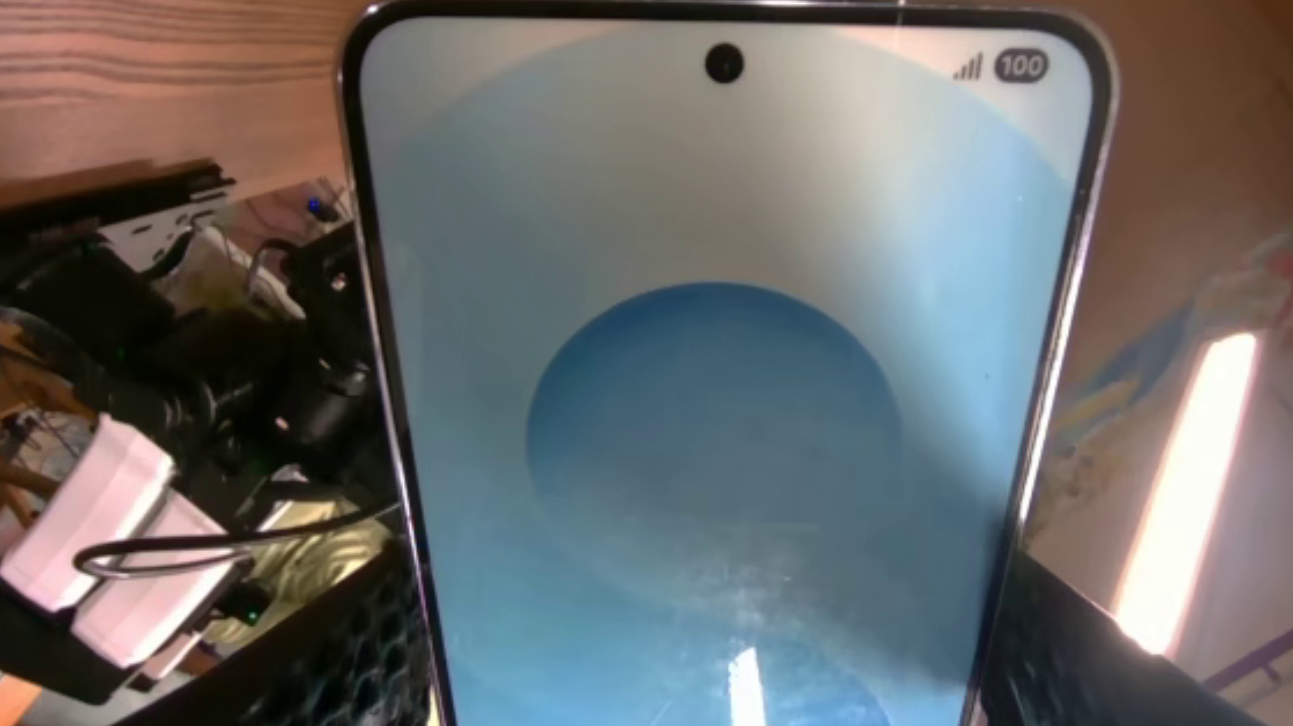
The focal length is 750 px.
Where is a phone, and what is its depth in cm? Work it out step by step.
Location: (725, 209)
Edges: (380, 364), (1055, 364)
Apparent span = 1055 − 380 = 675 px
True span ≈ 7.1 cm
Distance = focal length × true span ÷ apparent span = 750 × 7.1 ÷ 675 = 7.9 cm
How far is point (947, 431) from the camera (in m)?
0.082
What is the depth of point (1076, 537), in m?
2.328
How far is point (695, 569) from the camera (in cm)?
8.7
